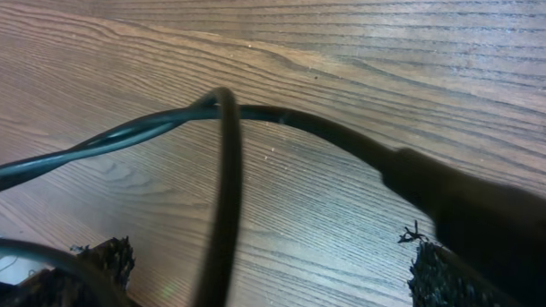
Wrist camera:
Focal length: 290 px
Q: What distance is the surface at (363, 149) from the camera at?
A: The depth is 21.7 cm.
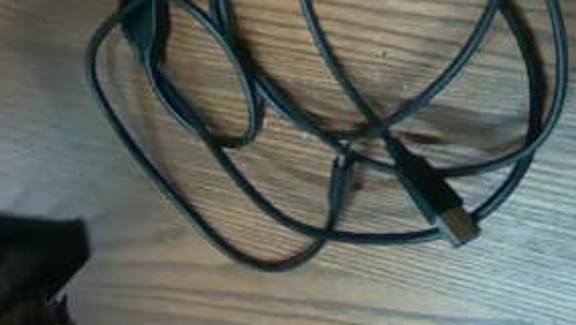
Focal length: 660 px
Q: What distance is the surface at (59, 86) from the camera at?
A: The depth is 36.5 cm.
